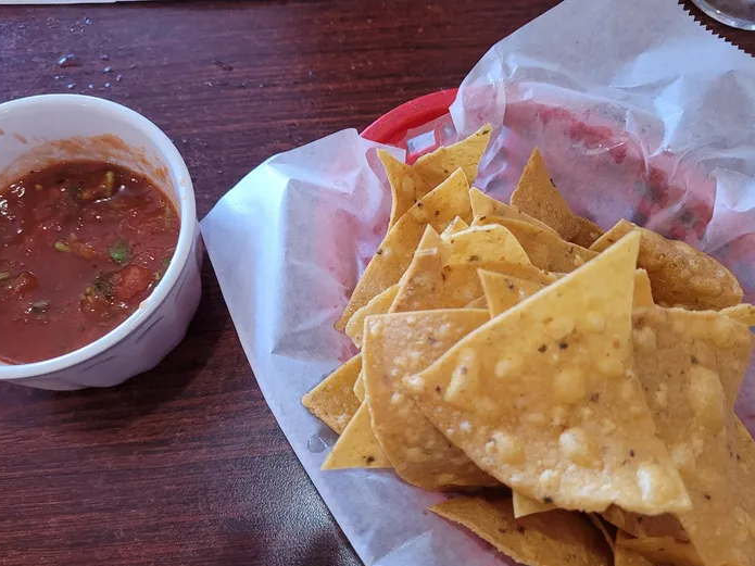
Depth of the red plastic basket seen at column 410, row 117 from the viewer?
It's 33.8 cm away.
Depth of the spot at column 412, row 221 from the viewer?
It's 30.6 cm away.
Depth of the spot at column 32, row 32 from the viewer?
It's 38.6 cm away.
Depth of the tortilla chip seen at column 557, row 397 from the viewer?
It's 25.8 cm away.
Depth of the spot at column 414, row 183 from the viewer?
It's 31.4 cm away.
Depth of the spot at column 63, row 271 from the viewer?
It's 30.0 cm away.
